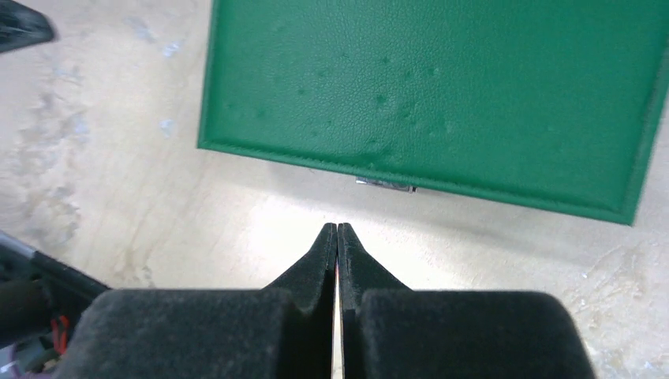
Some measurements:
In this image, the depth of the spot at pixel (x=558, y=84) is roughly 148 millimetres.
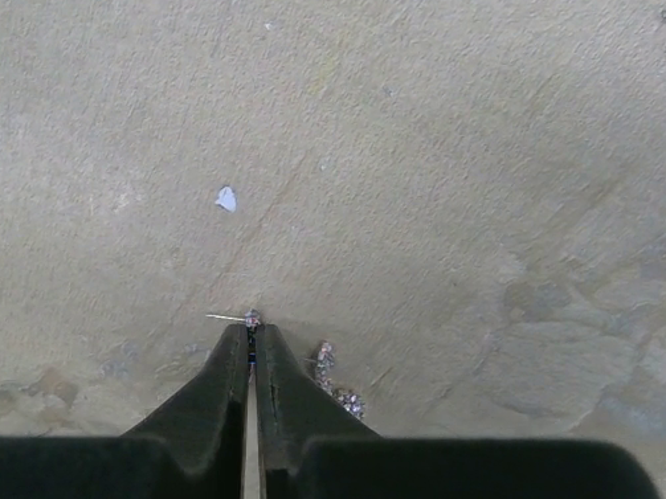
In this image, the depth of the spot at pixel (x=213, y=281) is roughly 146 millimetres.
